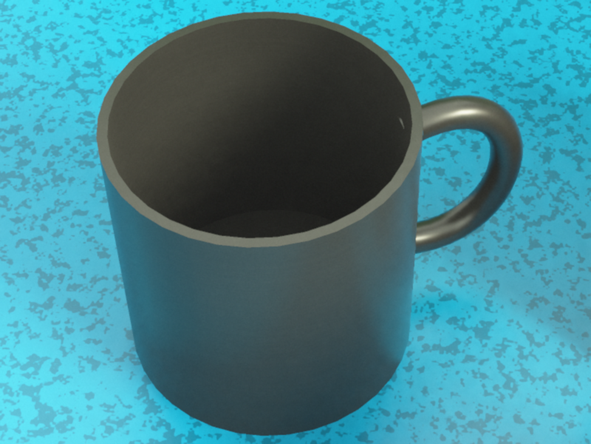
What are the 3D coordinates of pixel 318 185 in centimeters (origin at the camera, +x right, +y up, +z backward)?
(0.7, 1.2, -46.8)

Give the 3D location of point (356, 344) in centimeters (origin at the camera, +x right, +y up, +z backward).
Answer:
(1.7, -3.5, -40.8)

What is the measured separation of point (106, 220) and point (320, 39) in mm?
113

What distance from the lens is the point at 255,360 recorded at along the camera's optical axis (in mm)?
399

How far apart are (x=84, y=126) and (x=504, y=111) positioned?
6.69 inches

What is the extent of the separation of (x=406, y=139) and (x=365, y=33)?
147 millimetres

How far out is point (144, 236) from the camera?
0.376 metres

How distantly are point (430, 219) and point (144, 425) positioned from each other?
4.33 inches

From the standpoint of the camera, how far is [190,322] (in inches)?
15.50

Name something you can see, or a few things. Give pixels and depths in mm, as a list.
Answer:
- mug (275, 169): 467 mm

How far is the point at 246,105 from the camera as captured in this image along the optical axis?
443 millimetres

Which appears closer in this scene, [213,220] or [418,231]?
[418,231]

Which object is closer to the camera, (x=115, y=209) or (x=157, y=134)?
(x=115, y=209)

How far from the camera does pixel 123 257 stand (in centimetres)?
40.3

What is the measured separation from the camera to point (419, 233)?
44.6 centimetres

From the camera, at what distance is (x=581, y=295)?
0.461 m

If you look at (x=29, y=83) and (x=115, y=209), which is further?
(x=29, y=83)

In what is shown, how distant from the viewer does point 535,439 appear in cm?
42.7
